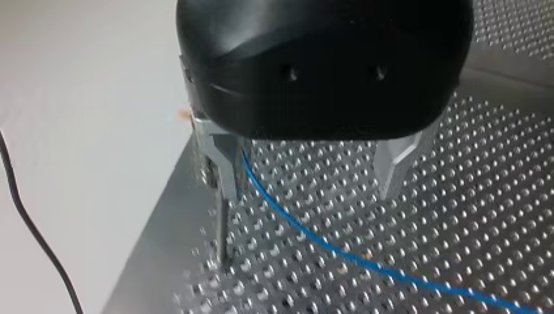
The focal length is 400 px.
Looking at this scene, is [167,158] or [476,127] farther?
[476,127]

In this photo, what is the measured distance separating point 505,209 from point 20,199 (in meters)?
0.458

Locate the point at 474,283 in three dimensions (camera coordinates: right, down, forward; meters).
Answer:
(0.169, 0.099, 0.348)

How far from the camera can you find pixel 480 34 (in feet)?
1.951

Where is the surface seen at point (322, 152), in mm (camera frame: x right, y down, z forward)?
(43, -18, 417)

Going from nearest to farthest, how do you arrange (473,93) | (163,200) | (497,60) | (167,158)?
(163,200)
(167,158)
(473,93)
(497,60)

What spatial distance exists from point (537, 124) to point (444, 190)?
0.603 feet

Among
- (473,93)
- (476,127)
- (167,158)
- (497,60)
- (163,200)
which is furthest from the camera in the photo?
(497,60)

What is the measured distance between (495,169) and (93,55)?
0.481 meters

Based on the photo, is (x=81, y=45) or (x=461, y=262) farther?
(x=81, y=45)

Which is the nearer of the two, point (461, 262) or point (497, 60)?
point (461, 262)

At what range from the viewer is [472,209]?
400 millimetres

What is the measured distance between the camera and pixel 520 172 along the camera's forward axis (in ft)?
1.431

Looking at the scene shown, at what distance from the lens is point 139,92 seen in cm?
45.3

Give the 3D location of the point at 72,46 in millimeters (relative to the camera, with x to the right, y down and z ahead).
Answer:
(-254, -149, 484)

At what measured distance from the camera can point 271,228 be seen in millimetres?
355

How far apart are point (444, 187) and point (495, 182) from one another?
0.198 feet

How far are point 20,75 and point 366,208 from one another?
0.402 metres

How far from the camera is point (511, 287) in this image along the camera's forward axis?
350 millimetres

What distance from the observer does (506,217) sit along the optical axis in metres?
0.396

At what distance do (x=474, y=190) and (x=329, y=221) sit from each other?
164 millimetres

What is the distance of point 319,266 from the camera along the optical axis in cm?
34.2

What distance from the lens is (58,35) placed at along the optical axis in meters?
0.490
